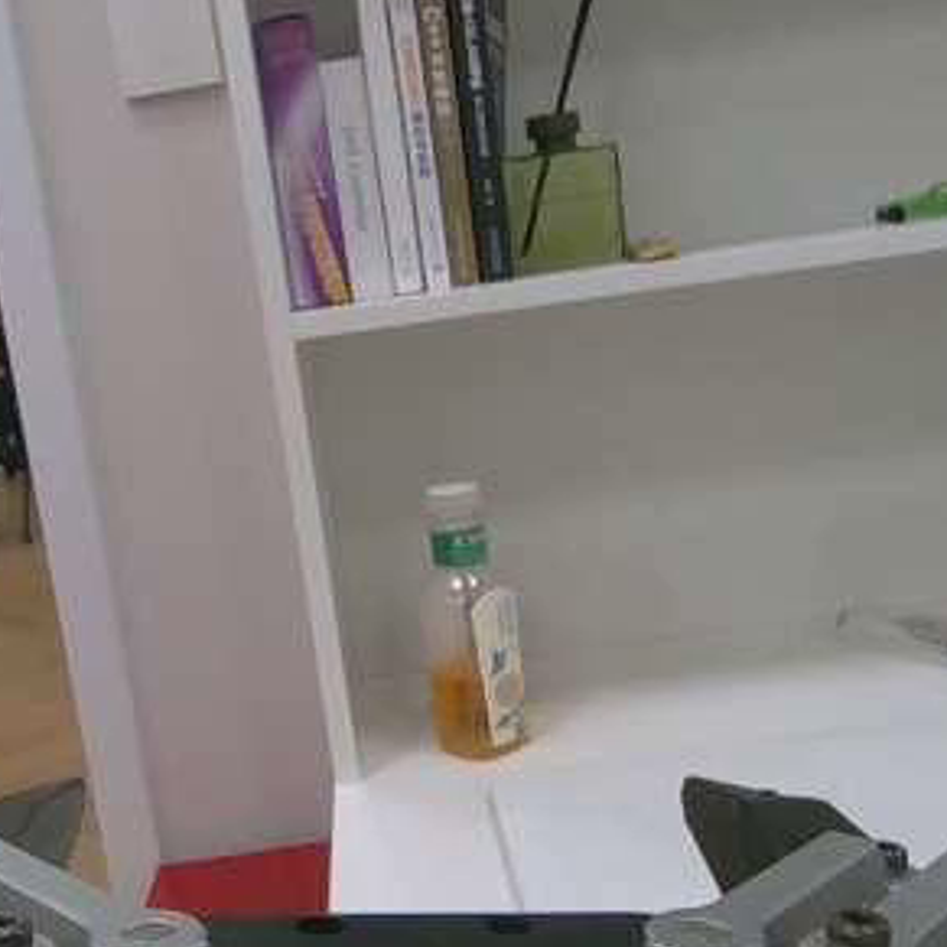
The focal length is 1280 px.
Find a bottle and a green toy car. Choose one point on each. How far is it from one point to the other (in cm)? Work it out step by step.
Bottle: at (470, 619), depth ≈ 93.0 cm
Green toy car: at (942, 200), depth ≈ 93.1 cm
Offset across the image ≈ 46.2 cm
Depth offset = 93.1 − 93.0 = 0.1 cm
Straight-line distance = √(offset across the image² + depth offset²) = √(46.2² + 0.1²) = 46.2 cm
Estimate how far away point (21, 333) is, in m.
1.114
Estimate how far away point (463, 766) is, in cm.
95.1
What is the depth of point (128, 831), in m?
1.207
